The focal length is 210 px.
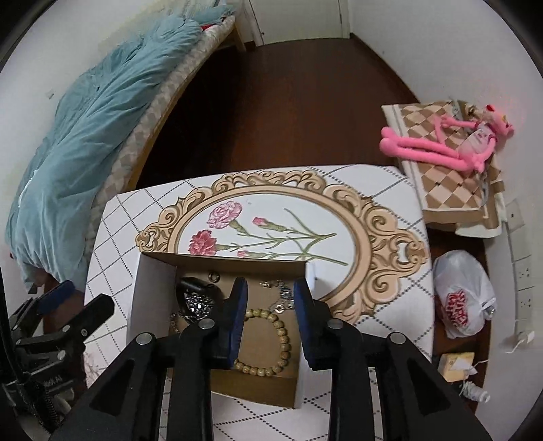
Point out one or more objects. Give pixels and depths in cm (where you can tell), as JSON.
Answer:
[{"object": "pink plush", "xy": [441, 142]}, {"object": "small silver chain", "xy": [283, 293]}, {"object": "wooden bead bracelet", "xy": [283, 333]}, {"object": "plastic bag", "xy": [463, 295]}, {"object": "open cardboard box", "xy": [154, 288], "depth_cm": 20.9}]

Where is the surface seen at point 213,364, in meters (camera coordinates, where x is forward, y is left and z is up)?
(0.067, 0.022, -0.052)

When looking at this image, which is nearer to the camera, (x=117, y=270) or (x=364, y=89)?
(x=117, y=270)

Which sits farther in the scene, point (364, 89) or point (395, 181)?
point (364, 89)

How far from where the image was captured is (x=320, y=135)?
2.789 feet

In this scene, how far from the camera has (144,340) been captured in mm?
64

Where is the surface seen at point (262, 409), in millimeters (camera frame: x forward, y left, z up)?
(171, 8, -199)

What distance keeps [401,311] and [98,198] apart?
58.9 cm

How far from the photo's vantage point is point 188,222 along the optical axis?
277mm

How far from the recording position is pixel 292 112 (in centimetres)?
94.1

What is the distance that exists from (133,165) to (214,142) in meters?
0.588

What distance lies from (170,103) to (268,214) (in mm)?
622

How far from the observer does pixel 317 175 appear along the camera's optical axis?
0.847ft

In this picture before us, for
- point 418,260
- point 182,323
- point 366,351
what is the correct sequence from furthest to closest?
point 182,323
point 418,260
point 366,351

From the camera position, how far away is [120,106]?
1.221 feet

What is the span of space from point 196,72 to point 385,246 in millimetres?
1011

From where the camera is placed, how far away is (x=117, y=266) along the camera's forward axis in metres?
0.283

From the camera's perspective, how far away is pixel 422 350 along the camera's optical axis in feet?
0.510
